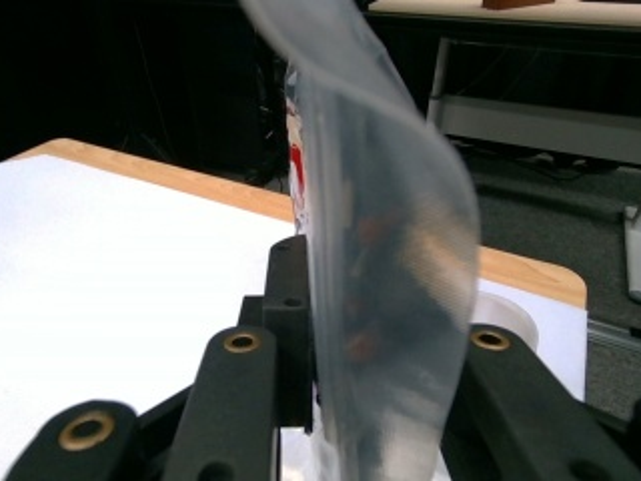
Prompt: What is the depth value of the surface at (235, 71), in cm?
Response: 159.1 cm

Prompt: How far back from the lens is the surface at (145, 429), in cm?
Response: 6.2 cm

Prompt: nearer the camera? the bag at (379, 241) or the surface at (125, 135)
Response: the bag at (379, 241)

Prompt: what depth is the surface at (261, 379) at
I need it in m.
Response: 0.063 m

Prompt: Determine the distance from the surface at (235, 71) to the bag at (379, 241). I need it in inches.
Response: 66.2 in

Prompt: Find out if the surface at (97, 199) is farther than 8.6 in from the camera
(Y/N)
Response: Y

